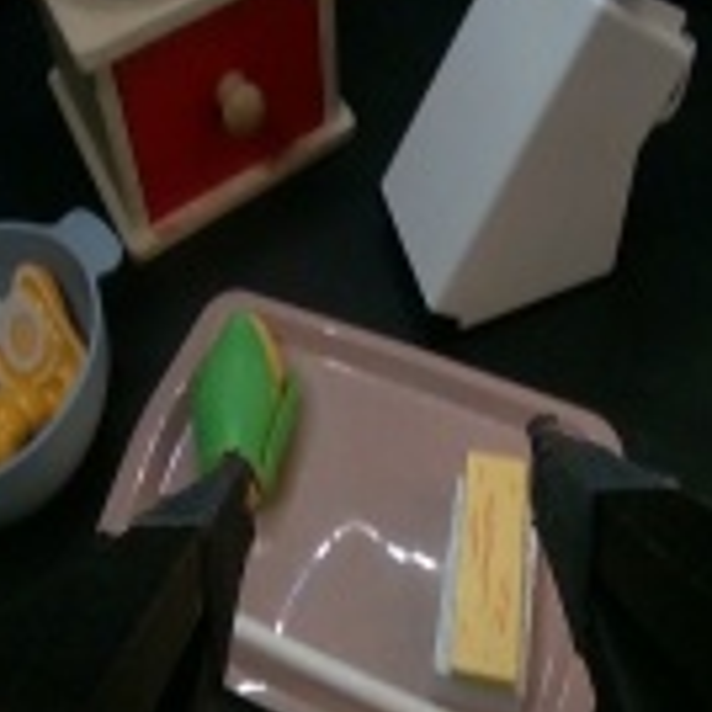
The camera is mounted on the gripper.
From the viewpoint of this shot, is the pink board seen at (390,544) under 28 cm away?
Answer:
No
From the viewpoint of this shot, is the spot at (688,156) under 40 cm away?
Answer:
No
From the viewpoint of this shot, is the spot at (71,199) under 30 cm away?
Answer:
No
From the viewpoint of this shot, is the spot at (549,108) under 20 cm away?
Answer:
No
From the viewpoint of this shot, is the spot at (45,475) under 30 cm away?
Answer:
No
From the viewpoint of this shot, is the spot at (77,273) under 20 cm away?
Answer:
No
